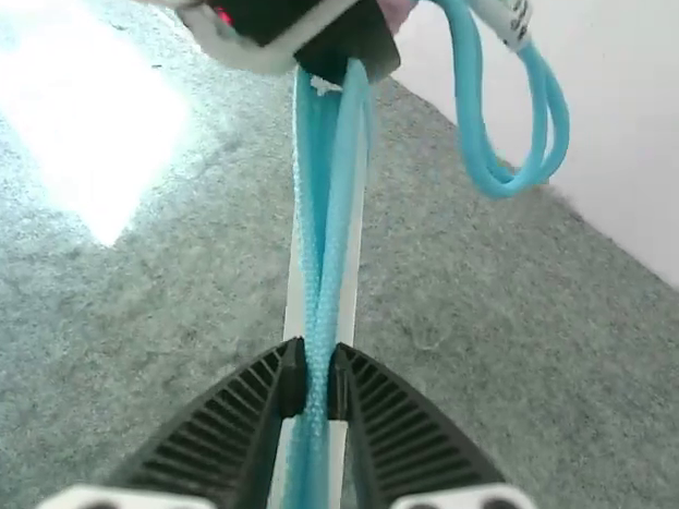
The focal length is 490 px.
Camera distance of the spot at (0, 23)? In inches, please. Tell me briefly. The spot at (0, 23) lies at roughly 20.0 in from the camera.
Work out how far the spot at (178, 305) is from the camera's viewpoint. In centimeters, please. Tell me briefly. The spot at (178, 305) sits 36.0 cm from the camera.
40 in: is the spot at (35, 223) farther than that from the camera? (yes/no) No.
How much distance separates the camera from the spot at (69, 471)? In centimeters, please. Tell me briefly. The spot at (69, 471) appears at a camera distance of 29.1 cm.
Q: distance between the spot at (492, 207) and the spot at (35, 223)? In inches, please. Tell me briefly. The distance from the spot at (492, 207) to the spot at (35, 223) is 15.6 in.
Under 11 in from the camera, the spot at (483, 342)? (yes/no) No.
